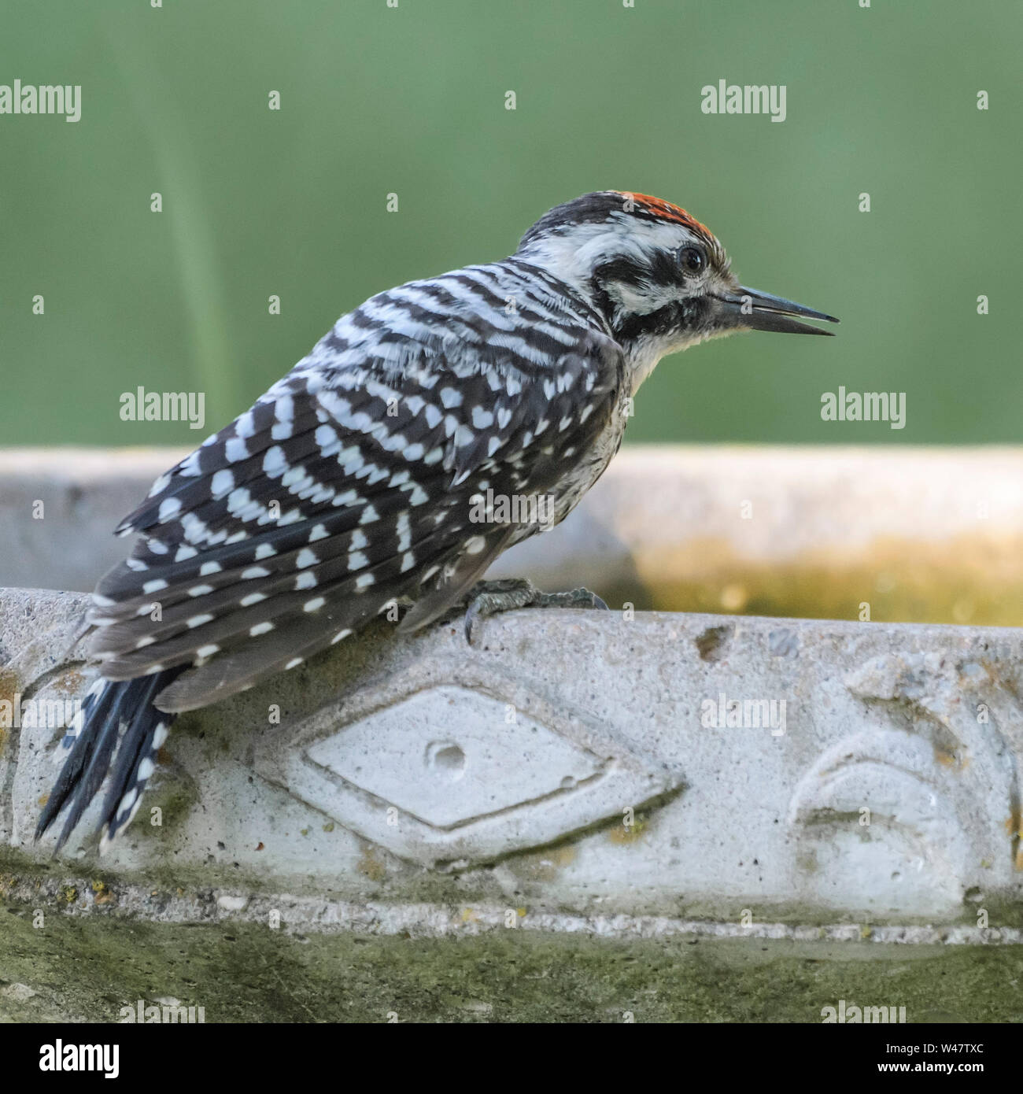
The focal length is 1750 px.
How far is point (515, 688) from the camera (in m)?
0.278
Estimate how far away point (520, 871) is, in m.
0.278
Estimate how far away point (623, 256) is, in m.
0.348
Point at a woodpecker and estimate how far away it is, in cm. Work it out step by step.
Pixel: (392, 470)
Edges: (36, 830), (703, 229)
Size in pixels = sqrt((703 - 36)**2 + (830 - 229)**2) = 898 px
Actual size ~ 15.2 cm
Depth = focal length * actual size / size in pixels = 1750 * 15.2 / 898 = 29.6 cm
